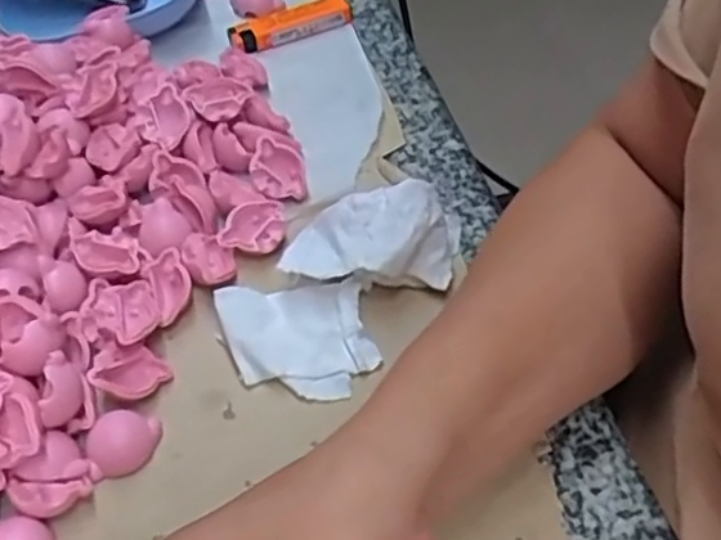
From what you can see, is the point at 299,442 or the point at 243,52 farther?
the point at 243,52

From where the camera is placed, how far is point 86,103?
44.6cm

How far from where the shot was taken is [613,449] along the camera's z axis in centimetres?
35.5

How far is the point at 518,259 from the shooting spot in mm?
345

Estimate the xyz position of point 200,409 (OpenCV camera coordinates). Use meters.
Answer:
(-0.071, 0.062, 0.375)

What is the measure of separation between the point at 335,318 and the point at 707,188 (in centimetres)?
17.8

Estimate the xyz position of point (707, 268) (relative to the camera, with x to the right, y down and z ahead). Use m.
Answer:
(0.110, -0.001, 0.276)

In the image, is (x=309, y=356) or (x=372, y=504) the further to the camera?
(x=309, y=356)

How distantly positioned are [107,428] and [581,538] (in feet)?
0.644

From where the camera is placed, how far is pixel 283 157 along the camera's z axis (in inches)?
17.99

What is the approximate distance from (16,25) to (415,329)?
37.5 cm

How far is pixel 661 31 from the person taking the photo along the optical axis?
339 millimetres

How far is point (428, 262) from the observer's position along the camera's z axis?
40.5cm

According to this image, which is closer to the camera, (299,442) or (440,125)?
(299,442)

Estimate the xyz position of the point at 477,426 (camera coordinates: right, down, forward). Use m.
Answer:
(0.041, 0.055, 0.301)

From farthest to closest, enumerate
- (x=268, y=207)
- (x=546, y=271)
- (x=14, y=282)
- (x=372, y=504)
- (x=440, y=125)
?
(x=440, y=125) > (x=268, y=207) > (x=14, y=282) > (x=546, y=271) > (x=372, y=504)

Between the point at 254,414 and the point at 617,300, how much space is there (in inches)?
6.29

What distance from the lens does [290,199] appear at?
45.1 cm

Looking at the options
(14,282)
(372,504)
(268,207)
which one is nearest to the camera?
(372,504)

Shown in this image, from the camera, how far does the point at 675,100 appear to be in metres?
0.330

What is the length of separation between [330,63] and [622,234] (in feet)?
0.847

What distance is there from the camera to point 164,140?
1.474ft

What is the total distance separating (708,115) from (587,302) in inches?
3.54
